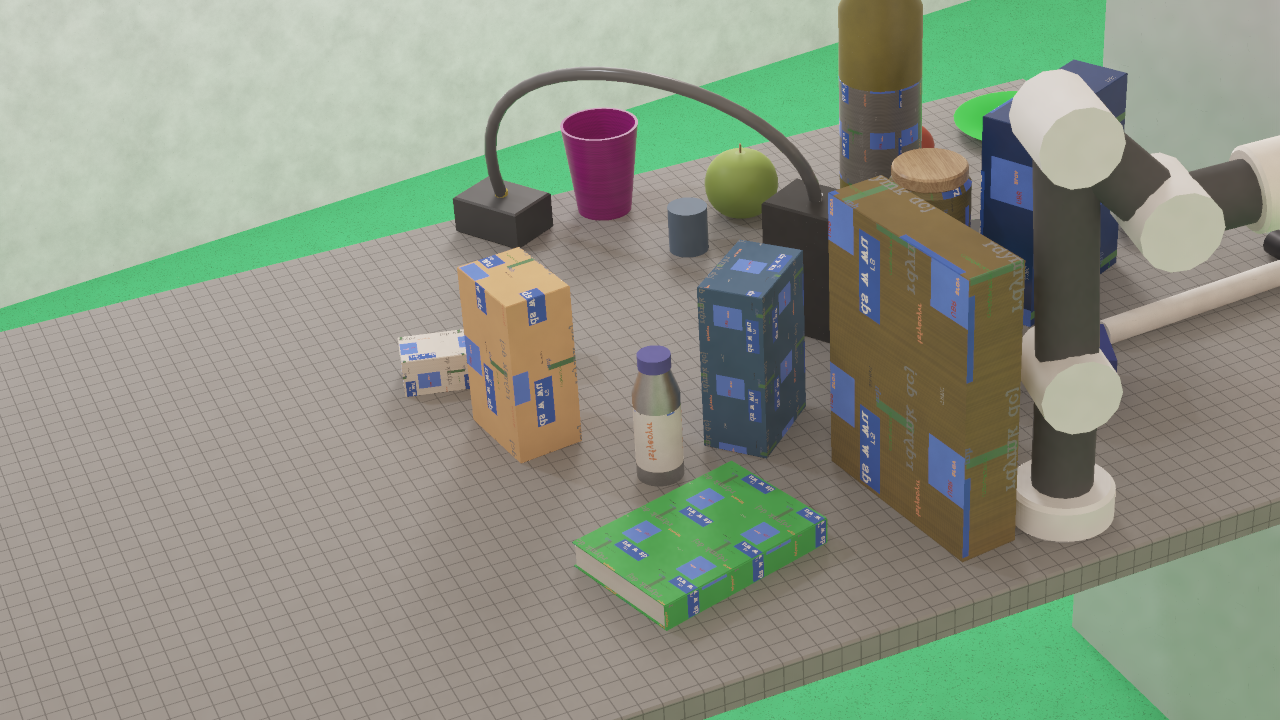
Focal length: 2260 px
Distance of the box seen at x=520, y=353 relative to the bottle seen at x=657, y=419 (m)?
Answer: 0.14 m
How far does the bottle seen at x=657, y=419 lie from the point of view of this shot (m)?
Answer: 1.98 m
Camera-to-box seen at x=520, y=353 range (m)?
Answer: 2.01 m
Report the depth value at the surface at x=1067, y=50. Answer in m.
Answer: 5.00 m
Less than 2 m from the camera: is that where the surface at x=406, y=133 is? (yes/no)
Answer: no
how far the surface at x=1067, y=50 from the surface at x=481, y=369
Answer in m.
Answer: 3.20 m
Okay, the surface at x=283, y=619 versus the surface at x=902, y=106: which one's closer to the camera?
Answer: the surface at x=283, y=619
